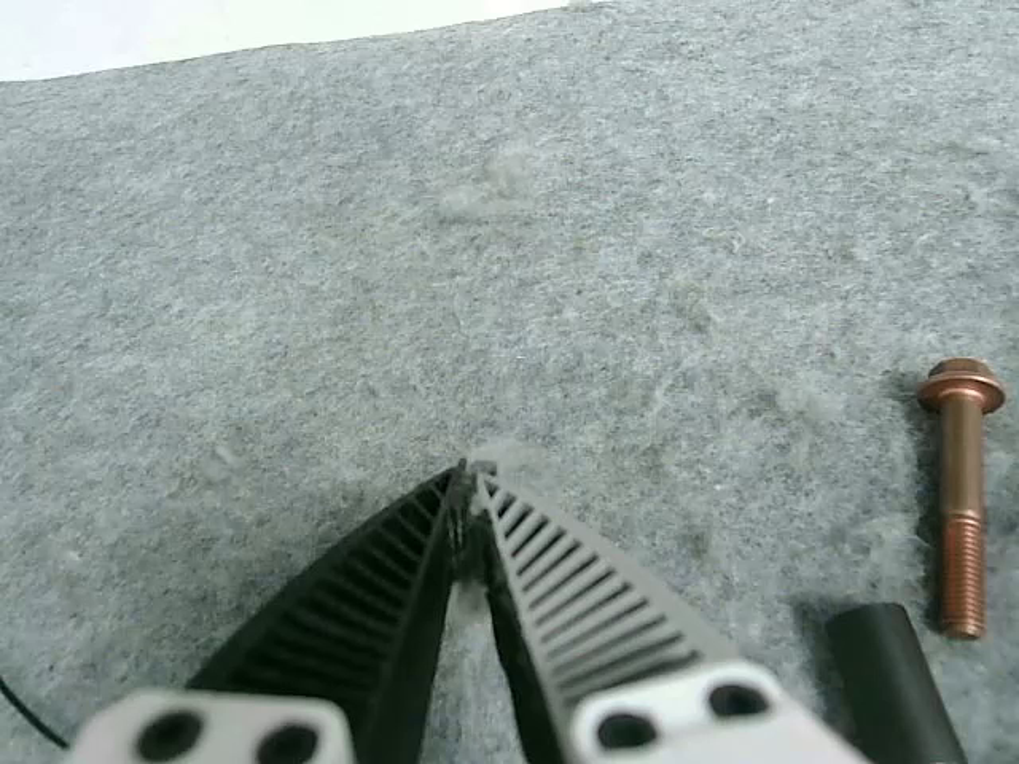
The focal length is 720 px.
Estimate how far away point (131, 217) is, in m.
0.329
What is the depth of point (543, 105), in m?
0.329
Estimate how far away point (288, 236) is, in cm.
29.9
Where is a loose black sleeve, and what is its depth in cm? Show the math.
Location: (895, 680)
Edges: (846, 709), (932, 675)
Apparent size = √((932 - 846)² + (709 - 675)²) = 92 px
True size ≈ 1.9 cm
Distance = focal length · true size / apparent size = 720 · 1.9 / 92 = 14.9 cm
